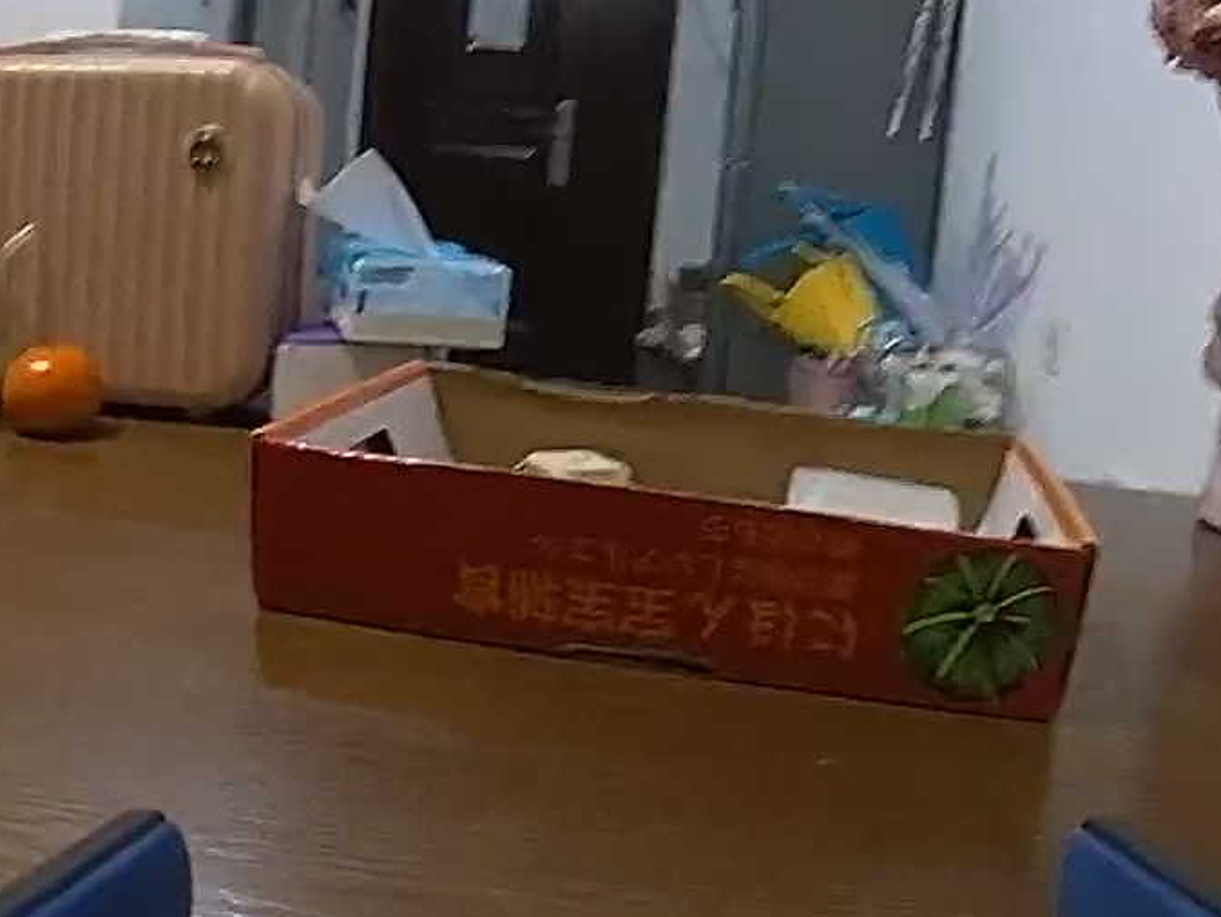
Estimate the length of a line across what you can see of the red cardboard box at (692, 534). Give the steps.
Real span ≈ 32.2 cm
Edges: (255, 475), (1087, 589)
Apparent span = sqrt((1087 - 255)^2 + (589 - 475)^2) = 840 px
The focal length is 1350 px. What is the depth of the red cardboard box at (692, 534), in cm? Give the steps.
Distance = focal length * real span / apparent span = 1350 * 32.2 / 840 = 51.8 cm
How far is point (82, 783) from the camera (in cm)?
37.4
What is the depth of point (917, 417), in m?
2.256
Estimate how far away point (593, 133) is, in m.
4.992
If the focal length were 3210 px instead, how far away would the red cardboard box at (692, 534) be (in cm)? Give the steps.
Distance = focal length * real span / apparent span = 3210 * 32.2 / 840 = 123.1 cm
